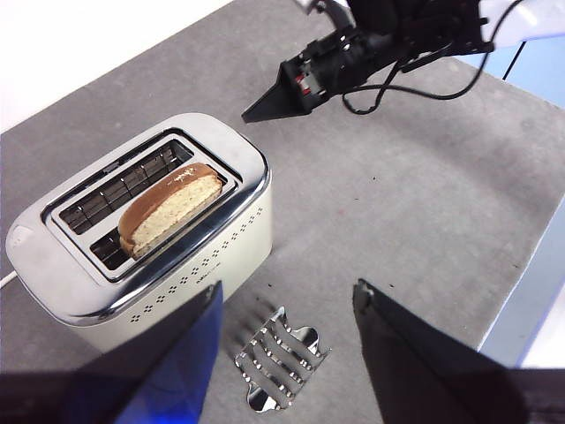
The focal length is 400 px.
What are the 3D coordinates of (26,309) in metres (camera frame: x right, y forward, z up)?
(-0.339, 0.521, -0.126)

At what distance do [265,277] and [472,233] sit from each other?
31.4 cm

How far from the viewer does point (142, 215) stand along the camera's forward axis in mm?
325

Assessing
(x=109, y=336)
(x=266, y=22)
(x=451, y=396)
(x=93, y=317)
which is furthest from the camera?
(x=266, y=22)

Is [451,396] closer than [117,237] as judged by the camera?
Yes

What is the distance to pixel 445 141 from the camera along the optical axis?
0.701 metres

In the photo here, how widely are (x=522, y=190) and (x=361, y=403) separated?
1.392 ft

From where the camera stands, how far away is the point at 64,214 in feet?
1.282

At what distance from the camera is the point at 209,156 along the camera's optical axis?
0.444 metres

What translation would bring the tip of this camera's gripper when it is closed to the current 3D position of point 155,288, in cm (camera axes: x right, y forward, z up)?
(-12.0, 23.7, -3.8)

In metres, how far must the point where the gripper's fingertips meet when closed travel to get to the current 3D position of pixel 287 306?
0.418

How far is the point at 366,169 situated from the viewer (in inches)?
26.25

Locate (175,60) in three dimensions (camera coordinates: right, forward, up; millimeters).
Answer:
(-227, 802, 303)

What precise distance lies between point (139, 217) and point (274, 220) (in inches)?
11.78

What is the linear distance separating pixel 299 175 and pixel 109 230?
34.4 centimetres

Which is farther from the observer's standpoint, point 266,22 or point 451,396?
point 266,22

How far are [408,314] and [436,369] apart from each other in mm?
26

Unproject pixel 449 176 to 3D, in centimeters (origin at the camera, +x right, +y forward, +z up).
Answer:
(26.3, 65.9, 6.0)

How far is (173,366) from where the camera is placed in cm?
8.8

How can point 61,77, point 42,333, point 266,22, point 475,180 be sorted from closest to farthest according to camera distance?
point 42,333, point 475,180, point 61,77, point 266,22

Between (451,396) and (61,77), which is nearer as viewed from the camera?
(451,396)

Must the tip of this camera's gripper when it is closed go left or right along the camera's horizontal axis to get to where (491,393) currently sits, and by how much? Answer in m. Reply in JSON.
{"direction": "right", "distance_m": 0.029}

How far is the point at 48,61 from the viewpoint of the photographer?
0.678m

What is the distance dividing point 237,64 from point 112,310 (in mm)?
601

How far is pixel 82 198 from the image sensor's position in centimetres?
40.1

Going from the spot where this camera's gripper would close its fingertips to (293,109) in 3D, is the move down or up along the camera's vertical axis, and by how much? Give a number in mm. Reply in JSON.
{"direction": "up", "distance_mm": 143}

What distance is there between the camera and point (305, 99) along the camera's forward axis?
0.421 metres
